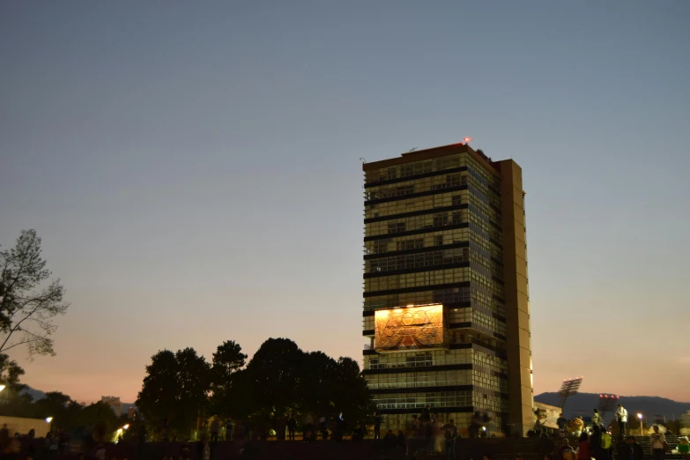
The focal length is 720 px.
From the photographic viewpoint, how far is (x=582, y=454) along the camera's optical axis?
20000 millimetres

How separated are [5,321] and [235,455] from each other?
18292 mm

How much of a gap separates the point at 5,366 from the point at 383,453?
88.4 ft

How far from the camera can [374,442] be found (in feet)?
158

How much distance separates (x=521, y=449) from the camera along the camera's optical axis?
4425 centimetres

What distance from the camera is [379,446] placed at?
47938 mm

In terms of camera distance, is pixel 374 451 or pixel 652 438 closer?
pixel 652 438

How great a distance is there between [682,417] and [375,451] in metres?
41.4

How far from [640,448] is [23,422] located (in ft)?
175

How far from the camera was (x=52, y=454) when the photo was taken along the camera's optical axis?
44.7 meters

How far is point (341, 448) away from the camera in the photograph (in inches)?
1865

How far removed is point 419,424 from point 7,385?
1163 inches

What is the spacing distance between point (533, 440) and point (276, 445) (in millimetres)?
16967

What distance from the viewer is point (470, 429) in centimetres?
5034

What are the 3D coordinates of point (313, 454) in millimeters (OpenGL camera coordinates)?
(-2063, -14583, -46594)

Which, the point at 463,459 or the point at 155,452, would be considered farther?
the point at 155,452

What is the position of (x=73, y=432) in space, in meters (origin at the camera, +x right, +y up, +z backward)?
(-20.07, -14.96, -53.00)

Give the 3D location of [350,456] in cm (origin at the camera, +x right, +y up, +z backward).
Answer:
(34, -1459, -4625)

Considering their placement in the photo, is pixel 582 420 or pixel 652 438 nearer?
pixel 652 438

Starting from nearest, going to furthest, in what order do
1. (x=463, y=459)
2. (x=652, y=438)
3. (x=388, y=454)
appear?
(x=652, y=438)
(x=463, y=459)
(x=388, y=454)

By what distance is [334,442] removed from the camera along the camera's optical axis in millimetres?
48562

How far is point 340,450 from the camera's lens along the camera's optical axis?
47.1 m

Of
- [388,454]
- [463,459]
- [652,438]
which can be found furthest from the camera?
[388,454]
